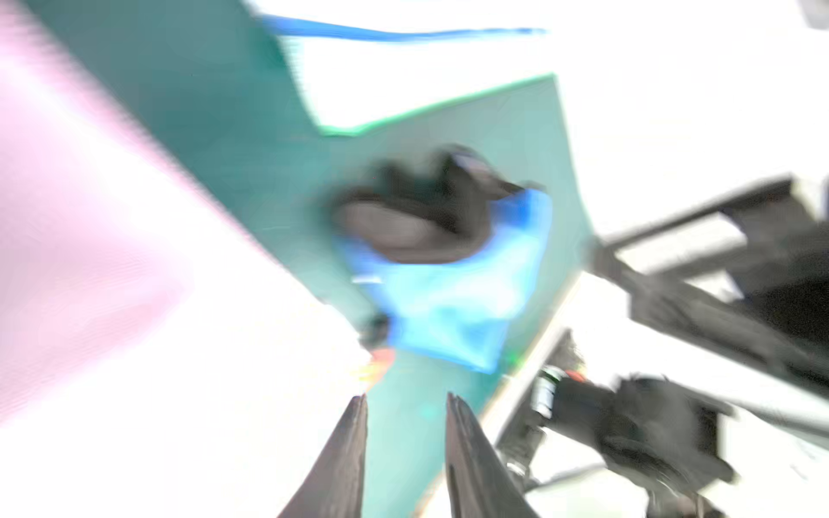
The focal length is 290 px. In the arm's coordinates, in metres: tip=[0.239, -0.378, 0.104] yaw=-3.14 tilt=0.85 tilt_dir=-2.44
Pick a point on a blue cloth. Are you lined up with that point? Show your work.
Blue cloth: pixel (450, 306)
Spot straight below the gripper: (306, 353)
Offset right in the picture ≈ 0.090 m
Offset up in the picture ≈ 0.020 m
Picture right, in the arm's axes = (cos(yaw), sin(yaw)) = (cos(-3.14), sin(-3.14)) = (-1.000, -0.002)
Picture up, in the arm's axes = (-sin(yaw), cos(yaw)) = (0.002, -1.000)
Move = offset right × picture right + offset up × picture up = 0.090 × (-1.000, -0.002) + 0.020 × (0.002, -1.000) = (-0.090, -0.020) m
New position = tip + move = (0.239, -0.378) + (-0.090, -0.020) = (0.149, -0.398) m
Length of the move = √((-0.090)² + (-0.020)²) = 0.092 m
Lined up (within 0.02 m)? 0.092 ≥ 0.02, so no
